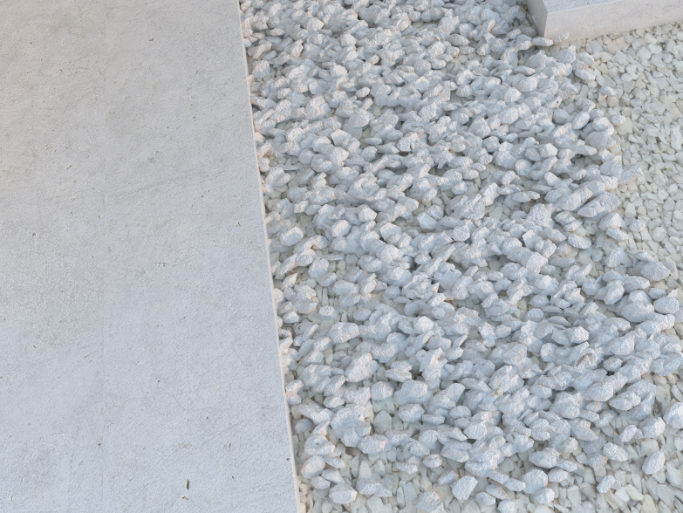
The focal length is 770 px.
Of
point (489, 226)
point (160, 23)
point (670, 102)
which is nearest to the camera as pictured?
point (489, 226)

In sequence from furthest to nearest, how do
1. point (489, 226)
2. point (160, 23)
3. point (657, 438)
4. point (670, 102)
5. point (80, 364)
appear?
point (160, 23), point (670, 102), point (489, 226), point (80, 364), point (657, 438)

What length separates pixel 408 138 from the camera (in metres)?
2.00

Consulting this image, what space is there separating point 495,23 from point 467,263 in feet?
2.61

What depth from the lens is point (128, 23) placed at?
235cm

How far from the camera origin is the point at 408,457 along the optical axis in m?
1.59

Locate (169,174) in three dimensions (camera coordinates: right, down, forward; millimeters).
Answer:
(-444, -209, 2023)

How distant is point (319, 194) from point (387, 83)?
410 mm

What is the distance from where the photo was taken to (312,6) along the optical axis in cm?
234

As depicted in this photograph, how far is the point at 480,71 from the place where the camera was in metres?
2.13

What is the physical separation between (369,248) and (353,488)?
58 centimetres

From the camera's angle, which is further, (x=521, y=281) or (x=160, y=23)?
(x=160, y=23)

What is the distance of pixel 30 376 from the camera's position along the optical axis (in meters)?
1.75

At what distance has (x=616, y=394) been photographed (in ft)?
5.33

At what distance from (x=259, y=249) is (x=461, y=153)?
1.93 ft

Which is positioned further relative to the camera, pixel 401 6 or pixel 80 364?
pixel 401 6

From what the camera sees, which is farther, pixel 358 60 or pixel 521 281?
pixel 358 60

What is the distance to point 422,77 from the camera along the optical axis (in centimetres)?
213

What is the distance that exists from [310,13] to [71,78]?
2.35ft

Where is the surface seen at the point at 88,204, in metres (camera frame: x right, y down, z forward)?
(-0.65, -0.13, 2.00)

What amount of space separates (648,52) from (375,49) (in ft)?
2.47

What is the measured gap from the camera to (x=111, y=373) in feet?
5.67

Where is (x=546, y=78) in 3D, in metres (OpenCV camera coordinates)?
(0.55, -0.48, 2.09)
